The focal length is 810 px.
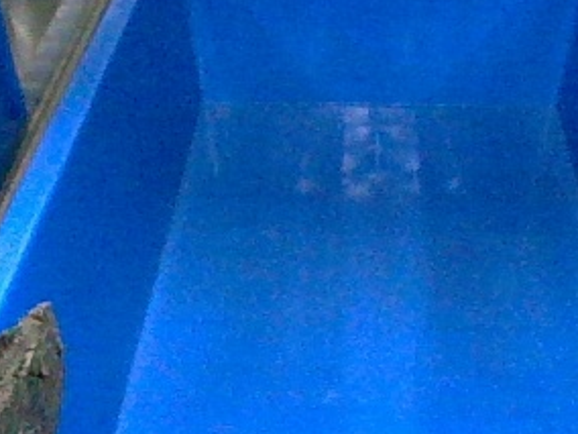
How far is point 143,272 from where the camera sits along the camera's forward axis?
1.845 feet

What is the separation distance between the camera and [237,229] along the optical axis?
62.7 centimetres

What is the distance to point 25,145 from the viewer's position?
1.989 ft

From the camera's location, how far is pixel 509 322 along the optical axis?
54.5cm

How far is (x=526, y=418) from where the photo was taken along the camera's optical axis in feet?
1.608

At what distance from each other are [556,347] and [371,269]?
13.9 cm

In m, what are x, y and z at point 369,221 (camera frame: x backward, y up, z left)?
(-0.628, -0.003, -0.063)

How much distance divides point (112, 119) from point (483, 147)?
12.96 inches

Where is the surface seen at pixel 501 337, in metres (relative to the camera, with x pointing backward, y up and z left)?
(-0.537, -0.079, -0.141)

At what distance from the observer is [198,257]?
60.5 centimetres

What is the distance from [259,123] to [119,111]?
225 mm

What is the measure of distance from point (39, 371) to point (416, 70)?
650 mm

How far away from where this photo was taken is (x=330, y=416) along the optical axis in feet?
1.639

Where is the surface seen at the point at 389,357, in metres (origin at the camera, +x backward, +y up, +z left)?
(-0.531, -0.091, -0.066)

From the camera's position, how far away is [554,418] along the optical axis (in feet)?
1.598

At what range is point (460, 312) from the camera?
555 millimetres

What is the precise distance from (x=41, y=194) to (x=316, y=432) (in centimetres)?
21.7

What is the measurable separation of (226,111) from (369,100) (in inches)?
5.14
